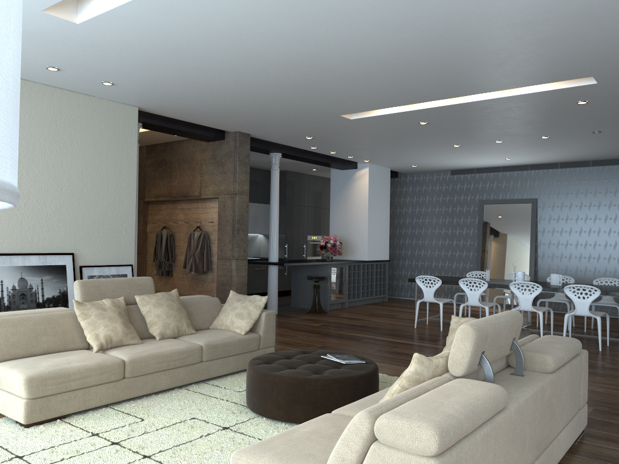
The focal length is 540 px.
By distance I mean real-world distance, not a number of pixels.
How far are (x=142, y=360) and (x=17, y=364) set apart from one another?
2.92ft

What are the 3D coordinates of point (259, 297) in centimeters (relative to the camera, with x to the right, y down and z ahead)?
(-53, 69, 561)

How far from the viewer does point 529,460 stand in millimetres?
2652

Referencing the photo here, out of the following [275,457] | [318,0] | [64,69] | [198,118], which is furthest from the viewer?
[198,118]

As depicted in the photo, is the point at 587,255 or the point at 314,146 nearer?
the point at 314,146

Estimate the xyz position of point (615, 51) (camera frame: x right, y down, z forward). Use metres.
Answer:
(2.61, -1.54, 4.59)

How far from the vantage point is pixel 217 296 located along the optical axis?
845 cm

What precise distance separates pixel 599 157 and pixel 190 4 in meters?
8.90

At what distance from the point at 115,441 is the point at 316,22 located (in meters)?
3.28

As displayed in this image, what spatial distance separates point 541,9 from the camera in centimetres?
379

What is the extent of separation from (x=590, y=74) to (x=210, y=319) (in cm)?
451

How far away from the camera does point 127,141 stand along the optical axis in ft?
22.1

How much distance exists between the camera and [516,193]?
36.9 ft

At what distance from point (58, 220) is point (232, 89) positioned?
96.4 inches

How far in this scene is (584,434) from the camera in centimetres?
378

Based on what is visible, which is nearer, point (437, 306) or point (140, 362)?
point (140, 362)

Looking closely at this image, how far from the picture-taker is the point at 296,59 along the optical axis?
4.94 m

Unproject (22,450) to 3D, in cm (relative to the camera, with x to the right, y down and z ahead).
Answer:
(-175, 133, 326)

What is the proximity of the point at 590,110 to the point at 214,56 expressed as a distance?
182 inches

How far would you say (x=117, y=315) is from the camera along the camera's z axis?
4.65 metres

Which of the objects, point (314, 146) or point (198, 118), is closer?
point (198, 118)

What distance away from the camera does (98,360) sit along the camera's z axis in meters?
4.10

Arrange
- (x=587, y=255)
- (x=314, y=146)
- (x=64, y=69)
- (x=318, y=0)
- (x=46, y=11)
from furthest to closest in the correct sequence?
(x=587, y=255)
(x=314, y=146)
(x=64, y=69)
(x=46, y=11)
(x=318, y=0)
